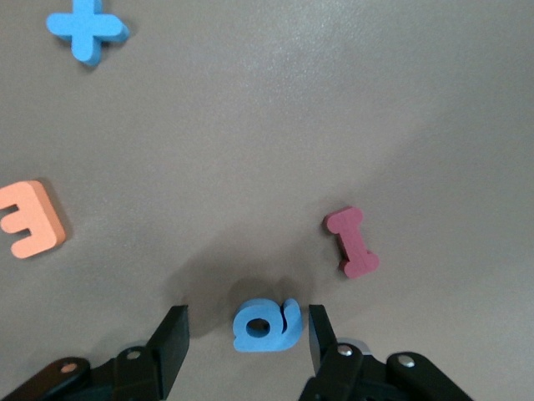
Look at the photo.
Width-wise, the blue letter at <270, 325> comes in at 0.033 m.
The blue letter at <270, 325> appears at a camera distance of 0.150 m.
